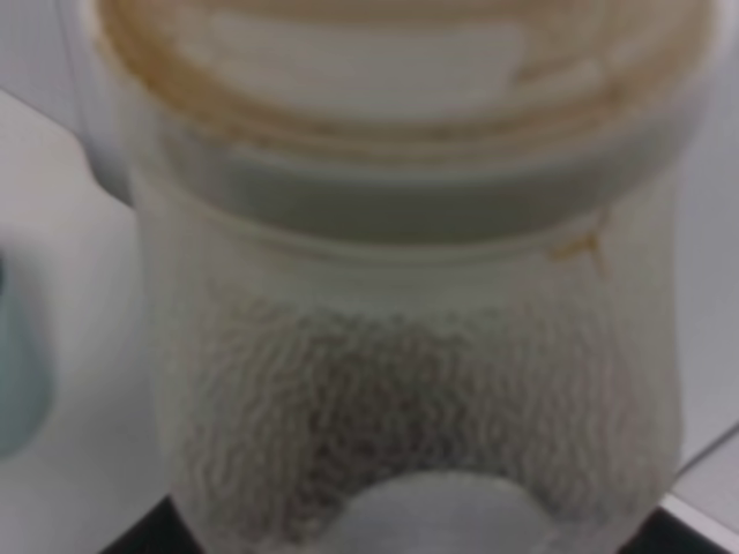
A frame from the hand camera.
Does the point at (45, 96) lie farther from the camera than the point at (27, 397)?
Yes

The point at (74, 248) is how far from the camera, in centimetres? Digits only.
41.4

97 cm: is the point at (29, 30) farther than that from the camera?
No

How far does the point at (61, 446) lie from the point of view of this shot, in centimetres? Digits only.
33.4

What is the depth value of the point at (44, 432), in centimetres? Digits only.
33.8

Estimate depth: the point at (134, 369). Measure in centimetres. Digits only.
36.6

